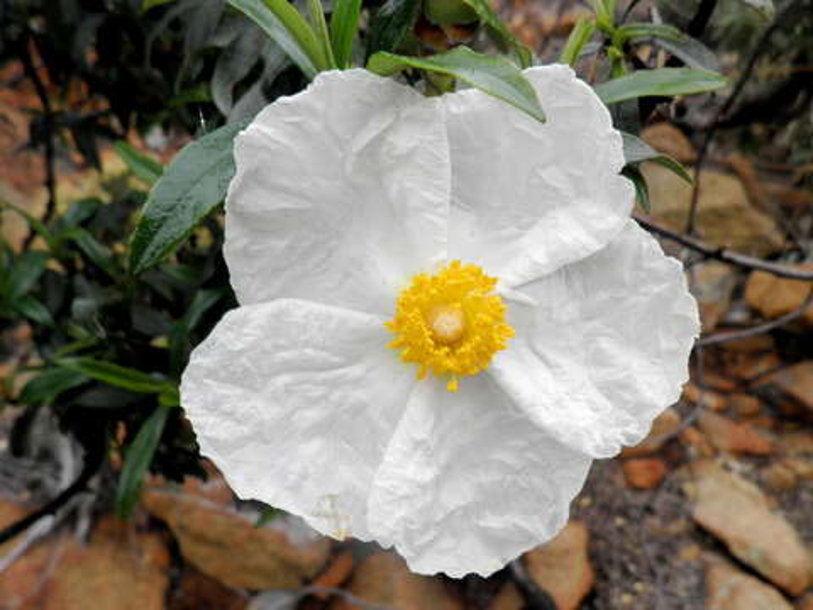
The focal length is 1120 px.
Along the camera's viewing axis, the yellow stamen cluster is 176 mm out.
In camera coordinates, the crinkled white petal located at 339,194 has a depth of 167 mm.
Seen from the camera, point 375,104 lies at a depth of 161 mm.
In this image, the depth of the cistus flower located at 436,316 is roughly 178 mm.
